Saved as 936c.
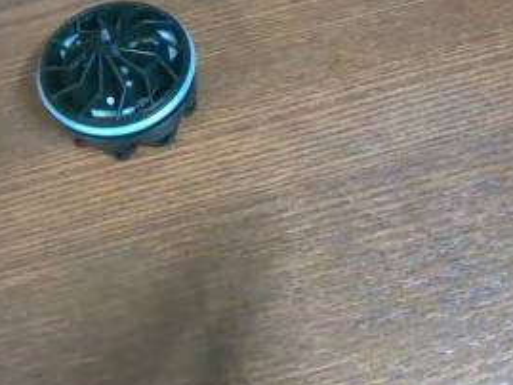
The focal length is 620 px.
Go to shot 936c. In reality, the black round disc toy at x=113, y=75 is 2.1 in wide.
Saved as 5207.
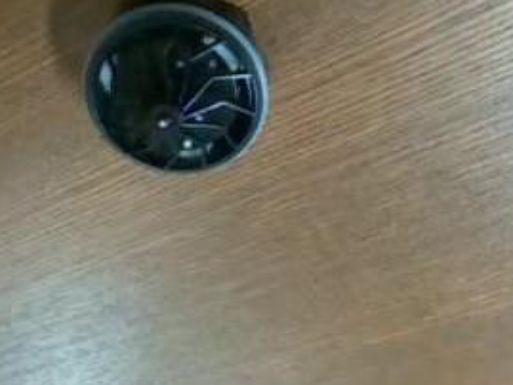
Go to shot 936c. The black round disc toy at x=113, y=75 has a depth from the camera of 7.8 in.
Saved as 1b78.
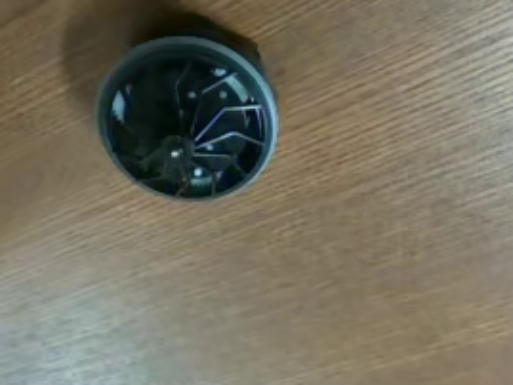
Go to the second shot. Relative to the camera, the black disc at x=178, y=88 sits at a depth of 6.7 in.
